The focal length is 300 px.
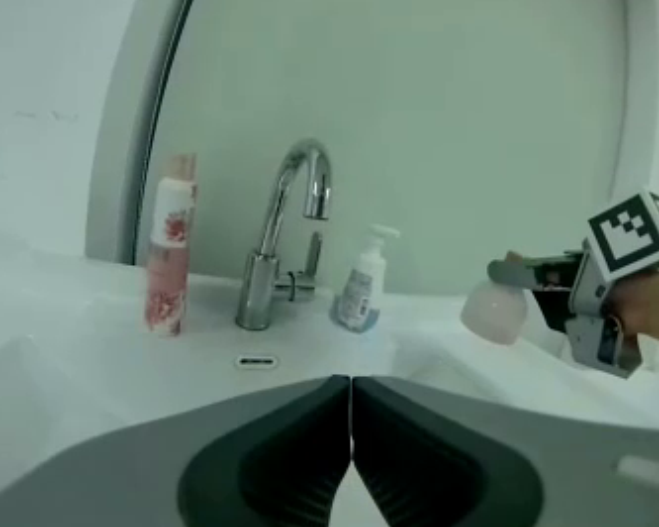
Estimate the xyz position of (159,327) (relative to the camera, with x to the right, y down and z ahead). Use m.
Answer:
(-0.204, 0.080, 0.335)

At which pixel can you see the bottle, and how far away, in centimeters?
(361,286), 44.3 centimeters

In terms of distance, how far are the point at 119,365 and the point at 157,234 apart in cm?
15.4

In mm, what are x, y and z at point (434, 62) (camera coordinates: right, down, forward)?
(242, -468, 580)

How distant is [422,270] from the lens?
734 mm

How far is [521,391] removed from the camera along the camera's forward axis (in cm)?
38.8

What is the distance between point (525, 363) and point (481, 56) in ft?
2.40

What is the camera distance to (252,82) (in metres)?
0.50

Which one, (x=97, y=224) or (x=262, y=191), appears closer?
(x=97, y=224)

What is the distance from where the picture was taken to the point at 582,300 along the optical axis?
8.24 inches

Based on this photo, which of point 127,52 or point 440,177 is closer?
point 127,52

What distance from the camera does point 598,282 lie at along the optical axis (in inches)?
7.78

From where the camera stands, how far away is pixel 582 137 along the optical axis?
0.80 meters

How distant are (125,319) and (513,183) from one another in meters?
0.93

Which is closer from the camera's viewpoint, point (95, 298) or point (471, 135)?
point (95, 298)

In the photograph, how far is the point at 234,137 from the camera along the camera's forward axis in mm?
522

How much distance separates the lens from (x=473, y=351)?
504 millimetres

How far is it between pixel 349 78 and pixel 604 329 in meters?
0.60
